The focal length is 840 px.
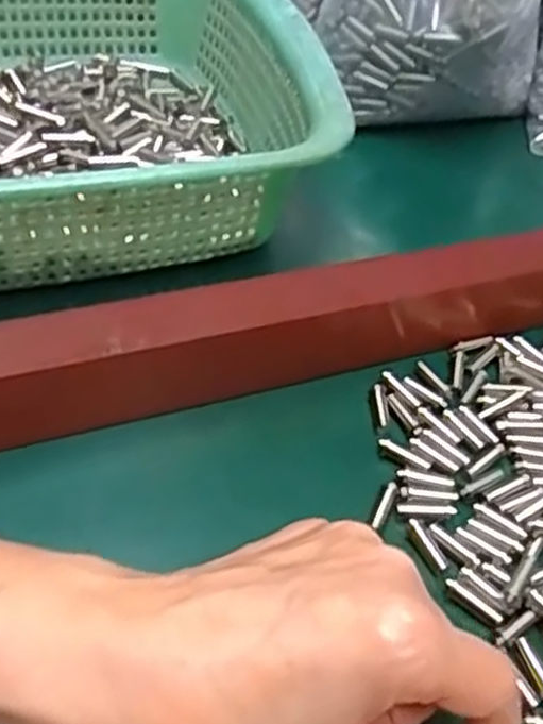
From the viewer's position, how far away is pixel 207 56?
18.61 inches

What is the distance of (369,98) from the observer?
1.536 feet

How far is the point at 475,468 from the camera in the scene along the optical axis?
0.314 m

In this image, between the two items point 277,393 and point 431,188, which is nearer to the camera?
point 277,393

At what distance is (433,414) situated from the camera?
1.087 feet

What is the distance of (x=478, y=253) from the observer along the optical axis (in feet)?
1.144

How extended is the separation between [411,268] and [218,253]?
0.091 meters

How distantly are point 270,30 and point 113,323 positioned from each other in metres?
0.195

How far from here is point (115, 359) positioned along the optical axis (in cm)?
29.4

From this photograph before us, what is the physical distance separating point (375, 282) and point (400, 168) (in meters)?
0.184

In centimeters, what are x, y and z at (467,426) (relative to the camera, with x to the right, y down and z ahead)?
(7.7, 2.6, 33.0)

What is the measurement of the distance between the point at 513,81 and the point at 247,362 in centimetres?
28.2

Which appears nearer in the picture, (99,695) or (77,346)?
(99,695)

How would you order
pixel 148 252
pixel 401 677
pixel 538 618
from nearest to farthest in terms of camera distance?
pixel 401 677
pixel 538 618
pixel 148 252

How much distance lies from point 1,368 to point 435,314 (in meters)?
0.173

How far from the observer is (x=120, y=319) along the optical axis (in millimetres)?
302

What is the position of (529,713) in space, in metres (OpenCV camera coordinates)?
(0.077, 0.104, 0.251)

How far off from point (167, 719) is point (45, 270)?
0.202 m

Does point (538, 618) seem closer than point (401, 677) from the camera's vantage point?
No

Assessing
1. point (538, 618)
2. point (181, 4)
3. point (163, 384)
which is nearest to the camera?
point (538, 618)

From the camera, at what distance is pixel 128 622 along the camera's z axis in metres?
0.212

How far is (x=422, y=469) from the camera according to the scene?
31.1 cm

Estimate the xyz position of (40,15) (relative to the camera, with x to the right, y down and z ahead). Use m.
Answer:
(-0.126, -0.190, 0.462)
